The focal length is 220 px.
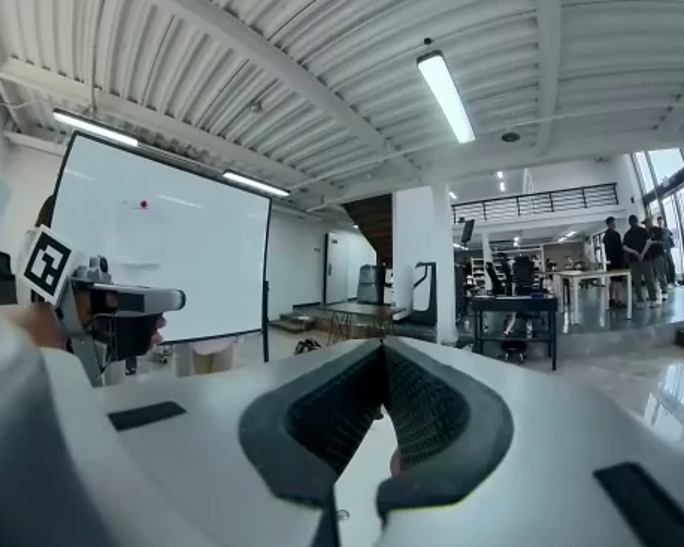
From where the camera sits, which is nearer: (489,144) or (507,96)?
(507,96)

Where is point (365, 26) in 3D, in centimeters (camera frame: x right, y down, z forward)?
(8.2, -172.8, 101.9)

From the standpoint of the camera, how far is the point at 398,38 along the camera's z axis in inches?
42.69

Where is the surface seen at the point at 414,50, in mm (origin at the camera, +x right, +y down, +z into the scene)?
(503, -1723, 1166)

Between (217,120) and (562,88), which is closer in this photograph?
(562,88)

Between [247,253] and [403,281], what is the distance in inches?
121.18

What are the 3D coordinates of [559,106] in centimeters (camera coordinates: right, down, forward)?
(231.3, -171.2, 130.8)

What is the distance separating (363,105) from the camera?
1.96 meters

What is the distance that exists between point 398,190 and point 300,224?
9.083 ft

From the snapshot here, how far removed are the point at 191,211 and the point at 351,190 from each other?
3495mm

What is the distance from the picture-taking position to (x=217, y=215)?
1.33 meters

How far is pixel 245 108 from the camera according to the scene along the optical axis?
207.1 centimetres

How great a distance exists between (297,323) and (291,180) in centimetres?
299.2

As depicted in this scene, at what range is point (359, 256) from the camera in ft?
21.16

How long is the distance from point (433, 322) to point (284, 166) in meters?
3.61

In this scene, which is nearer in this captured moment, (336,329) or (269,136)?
(269,136)

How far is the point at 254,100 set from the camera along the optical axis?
195.5cm

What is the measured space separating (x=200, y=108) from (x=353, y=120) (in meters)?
1.81

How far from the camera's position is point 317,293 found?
6.00 meters

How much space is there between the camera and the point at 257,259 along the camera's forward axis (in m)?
1.55

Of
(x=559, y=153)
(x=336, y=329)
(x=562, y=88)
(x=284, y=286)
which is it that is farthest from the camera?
(x=284, y=286)

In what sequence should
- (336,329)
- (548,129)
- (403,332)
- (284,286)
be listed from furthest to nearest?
(284,286)
(336,329)
(403,332)
(548,129)

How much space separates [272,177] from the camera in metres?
4.01
